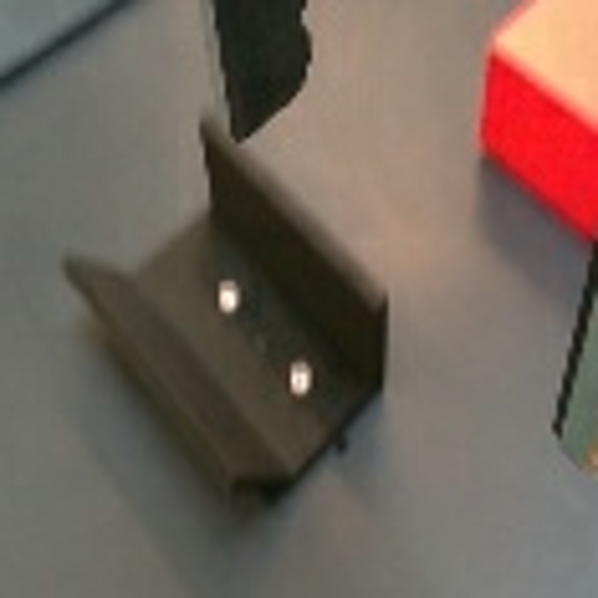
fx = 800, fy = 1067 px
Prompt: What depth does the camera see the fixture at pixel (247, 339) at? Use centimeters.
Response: 37.5 cm

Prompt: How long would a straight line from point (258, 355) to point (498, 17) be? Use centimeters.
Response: 23.4 cm

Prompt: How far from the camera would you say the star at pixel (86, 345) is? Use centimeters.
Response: not in view

